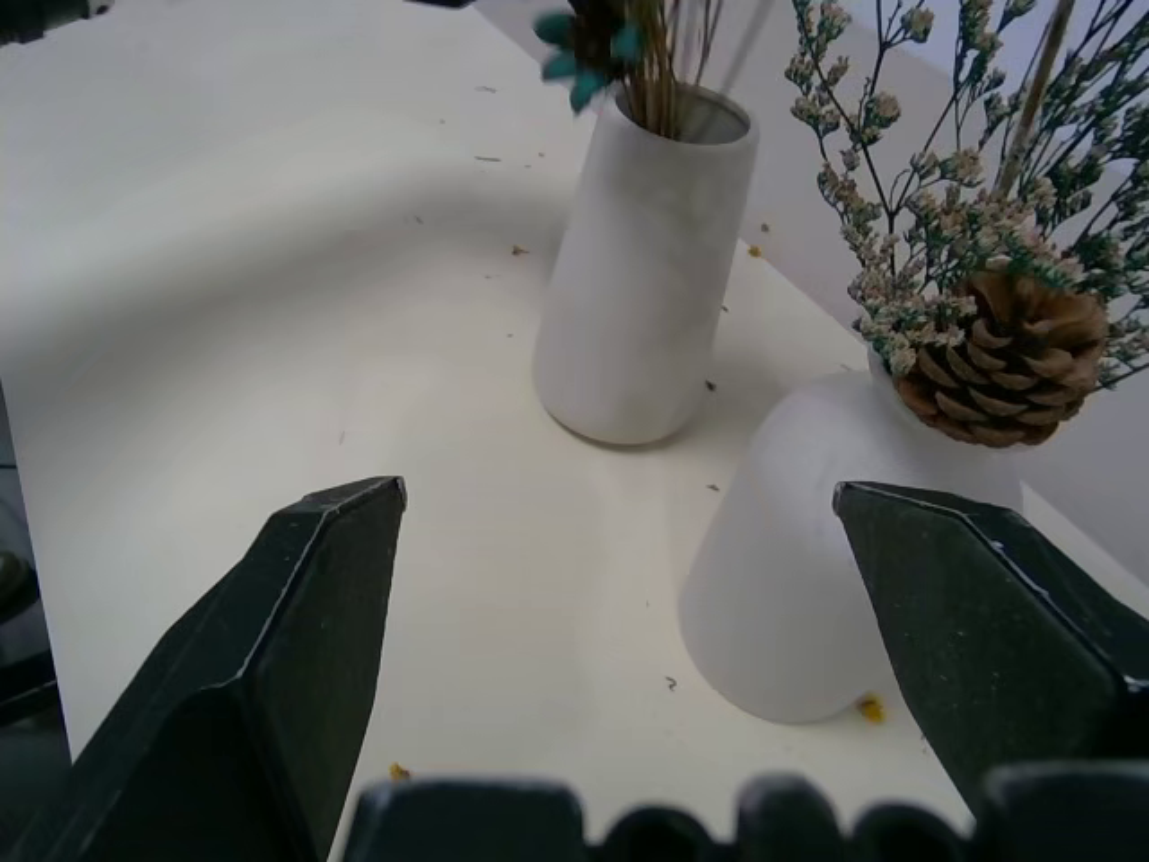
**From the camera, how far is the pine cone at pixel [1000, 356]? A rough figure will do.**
The pine cone at pixel [1000, 356] sits about 6 inches away.

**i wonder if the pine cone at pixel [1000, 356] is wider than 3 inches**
Nope.

